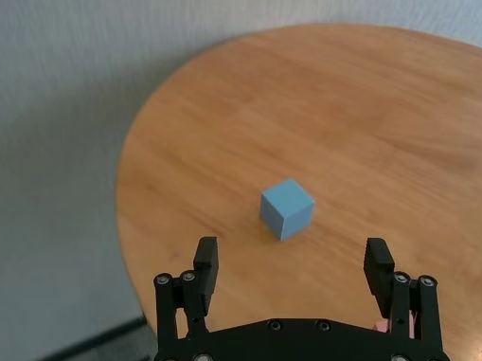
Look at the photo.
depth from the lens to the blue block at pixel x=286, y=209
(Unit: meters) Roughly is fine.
0.28 meters

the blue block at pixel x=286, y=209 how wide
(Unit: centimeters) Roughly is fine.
4 centimeters

